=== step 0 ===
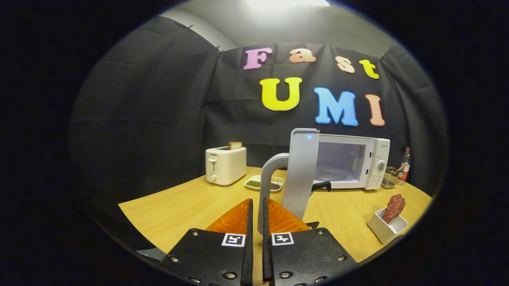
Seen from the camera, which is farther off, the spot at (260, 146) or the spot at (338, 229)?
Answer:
The spot at (260, 146), by depth.
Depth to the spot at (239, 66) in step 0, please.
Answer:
Roughly 0.952 m from the viewpoint.
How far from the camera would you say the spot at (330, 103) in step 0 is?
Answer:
It's about 0.757 m away.
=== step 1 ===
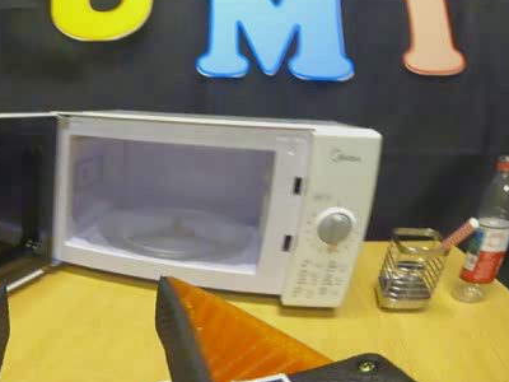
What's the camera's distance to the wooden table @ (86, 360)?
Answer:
0.334 m or so.
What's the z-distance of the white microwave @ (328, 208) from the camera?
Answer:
Roughly 0.435 m from the viewpoint.
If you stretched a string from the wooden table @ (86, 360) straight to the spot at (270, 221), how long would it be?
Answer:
approx 0.239 m
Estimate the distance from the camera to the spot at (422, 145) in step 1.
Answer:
I'd estimate 0.858 m.
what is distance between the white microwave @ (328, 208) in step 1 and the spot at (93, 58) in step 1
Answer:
It comes to 0.706 m.
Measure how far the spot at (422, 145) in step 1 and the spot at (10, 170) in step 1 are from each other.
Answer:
I'd say 0.790 m.
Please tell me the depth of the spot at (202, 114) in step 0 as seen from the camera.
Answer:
Close to 0.949 m.
